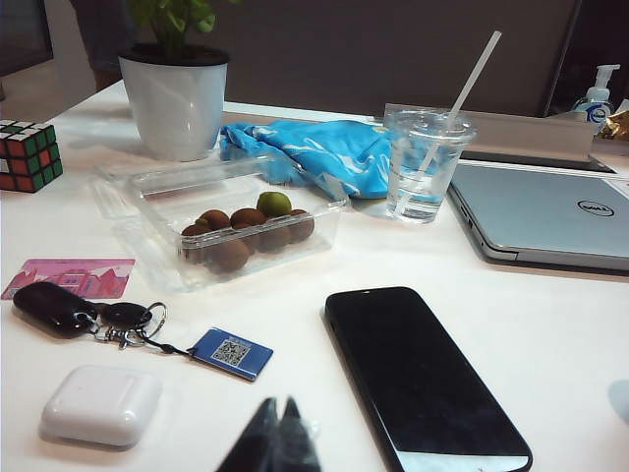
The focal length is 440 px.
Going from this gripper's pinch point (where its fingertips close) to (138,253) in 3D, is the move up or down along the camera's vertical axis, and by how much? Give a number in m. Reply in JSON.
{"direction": "up", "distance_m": 0.024}

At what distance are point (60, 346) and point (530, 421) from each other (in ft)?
1.011

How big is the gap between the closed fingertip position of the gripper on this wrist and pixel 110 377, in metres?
0.201

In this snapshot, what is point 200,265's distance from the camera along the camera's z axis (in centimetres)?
35.0

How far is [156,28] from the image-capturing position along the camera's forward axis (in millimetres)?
521

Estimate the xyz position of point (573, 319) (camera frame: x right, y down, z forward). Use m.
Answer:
(0.211, 0.069, 0.379)

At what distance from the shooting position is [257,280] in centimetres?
38.2

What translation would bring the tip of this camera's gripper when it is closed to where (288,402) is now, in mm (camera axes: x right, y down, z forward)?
(-12, 64, 182)

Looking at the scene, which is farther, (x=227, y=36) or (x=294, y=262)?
(x=227, y=36)

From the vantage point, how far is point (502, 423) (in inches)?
10.53

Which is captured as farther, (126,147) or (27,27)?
(27,27)

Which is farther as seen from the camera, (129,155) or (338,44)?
(338,44)

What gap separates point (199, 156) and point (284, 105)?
0.263 m

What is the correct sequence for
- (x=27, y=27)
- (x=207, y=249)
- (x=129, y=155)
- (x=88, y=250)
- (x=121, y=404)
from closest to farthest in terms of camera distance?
(x=121, y=404) → (x=207, y=249) → (x=88, y=250) → (x=129, y=155) → (x=27, y=27)

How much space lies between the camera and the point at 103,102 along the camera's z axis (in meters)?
0.774

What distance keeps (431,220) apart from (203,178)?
25.8 centimetres

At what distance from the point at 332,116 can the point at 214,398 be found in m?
0.607

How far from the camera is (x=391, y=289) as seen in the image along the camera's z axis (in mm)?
370

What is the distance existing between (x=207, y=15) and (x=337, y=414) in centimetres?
47.1

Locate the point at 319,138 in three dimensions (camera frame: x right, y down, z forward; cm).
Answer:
(-0.4, -13.5, 60.8)

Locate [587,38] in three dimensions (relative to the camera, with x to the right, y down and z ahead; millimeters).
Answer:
(496, -373, 840)

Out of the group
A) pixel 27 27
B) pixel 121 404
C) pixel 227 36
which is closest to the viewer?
pixel 121 404

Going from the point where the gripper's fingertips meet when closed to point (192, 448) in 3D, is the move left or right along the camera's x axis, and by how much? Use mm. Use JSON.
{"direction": "left", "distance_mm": 62}

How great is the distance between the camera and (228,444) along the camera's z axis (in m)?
0.248

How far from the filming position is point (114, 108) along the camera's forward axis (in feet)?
2.467

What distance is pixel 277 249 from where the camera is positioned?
39.1cm

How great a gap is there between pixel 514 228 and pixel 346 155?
23.1cm
